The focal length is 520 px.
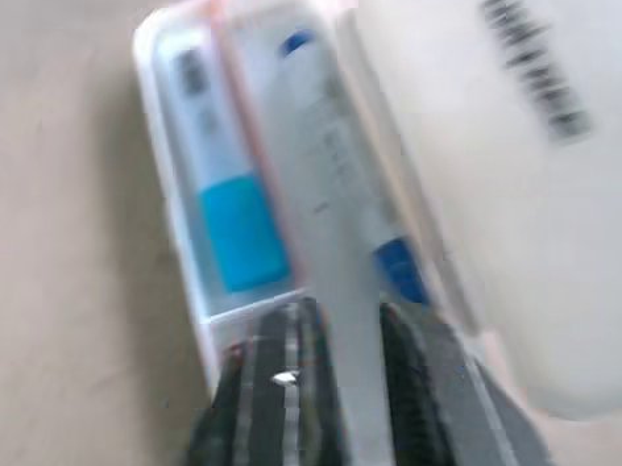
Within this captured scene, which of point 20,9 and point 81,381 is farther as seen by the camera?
point 20,9

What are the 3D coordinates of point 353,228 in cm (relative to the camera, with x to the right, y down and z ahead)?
(1.5, -0.1, 18.0)

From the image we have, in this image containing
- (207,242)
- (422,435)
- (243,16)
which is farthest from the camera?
(243,16)

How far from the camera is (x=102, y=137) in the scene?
20.6 centimetres

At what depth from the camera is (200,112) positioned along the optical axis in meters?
0.195

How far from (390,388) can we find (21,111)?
7.97 inches

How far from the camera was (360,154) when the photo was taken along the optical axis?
7.43 inches

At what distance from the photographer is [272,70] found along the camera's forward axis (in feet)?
0.666

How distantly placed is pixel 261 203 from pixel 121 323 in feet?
0.216

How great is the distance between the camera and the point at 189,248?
0.565 ft

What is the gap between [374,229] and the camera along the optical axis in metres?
0.179

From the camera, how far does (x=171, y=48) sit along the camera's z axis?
0.207 m

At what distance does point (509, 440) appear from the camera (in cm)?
6.1

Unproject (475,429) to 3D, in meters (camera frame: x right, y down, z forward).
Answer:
(0.020, 0.024, 0.061)

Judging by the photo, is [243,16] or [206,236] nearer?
[206,236]

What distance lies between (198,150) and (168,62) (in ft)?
0.141

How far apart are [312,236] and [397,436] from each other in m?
0.105

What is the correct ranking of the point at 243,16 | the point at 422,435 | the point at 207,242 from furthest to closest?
the point at 243,16 > the point at 207,242 > the point at 422,435

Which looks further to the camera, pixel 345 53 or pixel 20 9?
pixel 20 9

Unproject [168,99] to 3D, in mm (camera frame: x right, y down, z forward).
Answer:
(-54, -51, 197)

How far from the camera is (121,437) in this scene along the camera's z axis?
0.167 meters

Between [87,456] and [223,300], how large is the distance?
0.230ft

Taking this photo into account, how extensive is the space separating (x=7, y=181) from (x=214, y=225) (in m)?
0.097
